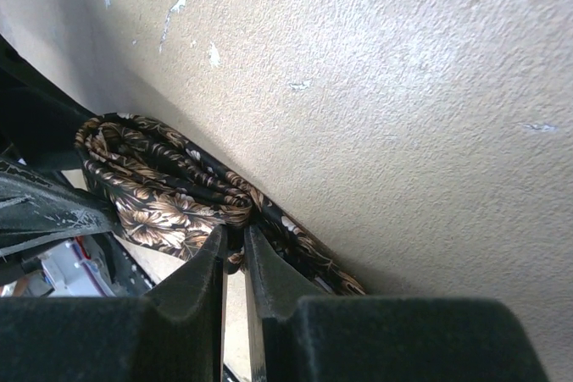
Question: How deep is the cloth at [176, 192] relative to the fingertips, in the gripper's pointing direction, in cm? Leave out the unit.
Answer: 0.9

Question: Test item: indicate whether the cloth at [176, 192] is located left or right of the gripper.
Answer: left

